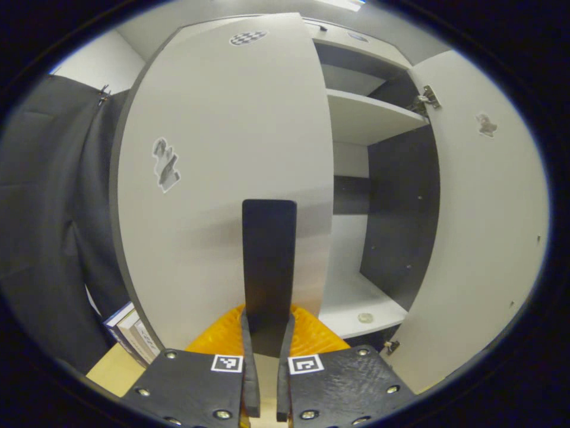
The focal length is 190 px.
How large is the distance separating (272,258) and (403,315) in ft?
1.48

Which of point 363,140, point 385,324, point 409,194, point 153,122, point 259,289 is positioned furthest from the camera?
point 363,140

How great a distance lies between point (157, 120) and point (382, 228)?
0.58 metres

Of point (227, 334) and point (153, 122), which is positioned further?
point (153, 122)

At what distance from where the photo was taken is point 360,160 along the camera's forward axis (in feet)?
1.79

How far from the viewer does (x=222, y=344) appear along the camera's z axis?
0.240 feet

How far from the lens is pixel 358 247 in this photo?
58.0 cm

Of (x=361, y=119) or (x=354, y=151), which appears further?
(x=354, y=151)

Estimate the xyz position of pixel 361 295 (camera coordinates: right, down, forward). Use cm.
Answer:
(22.7, 26.0, 46.9)

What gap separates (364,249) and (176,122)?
24.82 inches

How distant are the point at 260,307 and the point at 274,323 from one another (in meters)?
0.02

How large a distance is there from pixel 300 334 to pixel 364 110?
394 mm

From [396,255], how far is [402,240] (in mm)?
50

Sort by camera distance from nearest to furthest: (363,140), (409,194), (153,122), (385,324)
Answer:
(153,122), (385,324), (409,194), (363,140)

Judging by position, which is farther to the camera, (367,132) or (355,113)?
(367,132)

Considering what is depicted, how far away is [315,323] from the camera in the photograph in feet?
0.33

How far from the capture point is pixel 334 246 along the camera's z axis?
0.56 m

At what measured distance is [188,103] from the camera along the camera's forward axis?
0.18 metres

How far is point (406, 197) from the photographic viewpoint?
1.285 feet

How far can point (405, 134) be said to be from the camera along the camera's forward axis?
1.163 ft

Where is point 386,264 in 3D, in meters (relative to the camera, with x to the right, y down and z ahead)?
(0.291, 0.160, 0.467)

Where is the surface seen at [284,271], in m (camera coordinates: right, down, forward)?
(0.000, 0.039, 0.107)

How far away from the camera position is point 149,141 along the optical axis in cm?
17.4
